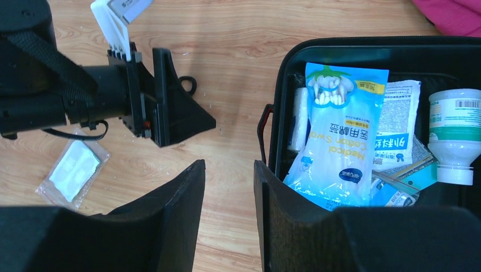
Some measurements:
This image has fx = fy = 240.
> Sideways adjustment for the white bottle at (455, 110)? Say it as you would aloud.
Right twenty-three centimetres.
> What distance along the pointing axis separates the jaws from the white bottle? Say it as you would aloud.
Ten centimetres.
